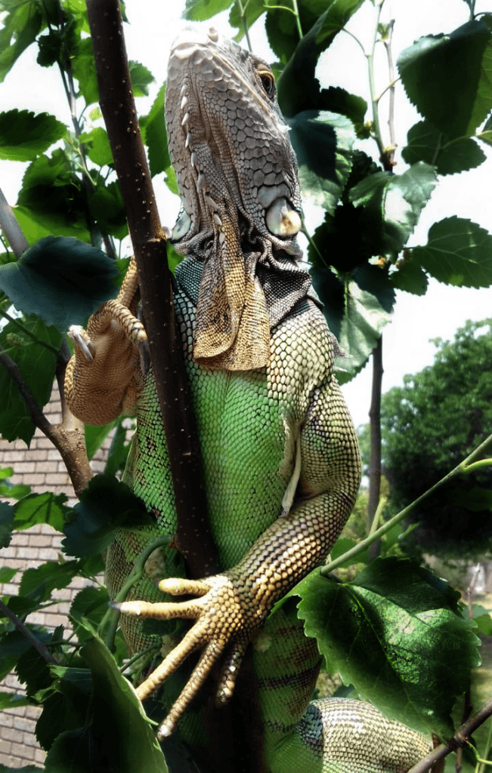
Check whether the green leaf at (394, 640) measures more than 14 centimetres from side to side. No.
